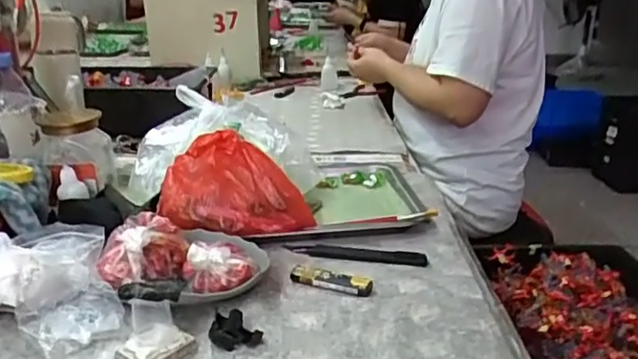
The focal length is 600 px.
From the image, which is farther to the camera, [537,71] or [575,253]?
[537,71]

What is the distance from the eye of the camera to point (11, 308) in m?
0.506

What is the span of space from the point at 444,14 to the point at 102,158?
0.629 m

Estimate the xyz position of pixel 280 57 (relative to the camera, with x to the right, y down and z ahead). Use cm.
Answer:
(-11.4, -36.0, 177.4)

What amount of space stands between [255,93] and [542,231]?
0.713 metres

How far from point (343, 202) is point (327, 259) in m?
0.166

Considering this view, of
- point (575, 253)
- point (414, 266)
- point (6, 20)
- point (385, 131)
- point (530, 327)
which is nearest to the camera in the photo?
point (414, 266)

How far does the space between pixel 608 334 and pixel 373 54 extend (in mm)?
655

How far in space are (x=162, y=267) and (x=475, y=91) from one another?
2.153 ft

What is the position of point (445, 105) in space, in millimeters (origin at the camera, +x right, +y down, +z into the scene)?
(219, -128, 1038)

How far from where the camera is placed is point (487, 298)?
55.6 centimetres

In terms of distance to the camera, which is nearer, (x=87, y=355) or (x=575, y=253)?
(x=87, y=355)

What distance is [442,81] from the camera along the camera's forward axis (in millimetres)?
1011

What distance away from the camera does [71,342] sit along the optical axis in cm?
48.6

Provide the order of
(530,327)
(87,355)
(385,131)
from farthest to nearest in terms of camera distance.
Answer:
1. (385,131)
2. (530,327)
3. (87,355)

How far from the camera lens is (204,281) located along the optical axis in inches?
21.75

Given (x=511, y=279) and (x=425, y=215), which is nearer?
(x=425, y=215)

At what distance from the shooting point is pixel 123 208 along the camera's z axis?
655 millimetres

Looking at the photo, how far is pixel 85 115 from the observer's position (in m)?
0.763

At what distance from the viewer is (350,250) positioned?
63.0 cm

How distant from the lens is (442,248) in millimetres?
634

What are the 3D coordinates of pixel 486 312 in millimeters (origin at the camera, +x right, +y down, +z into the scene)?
(147, 117, 526)

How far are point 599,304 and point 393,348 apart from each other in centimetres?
52.4
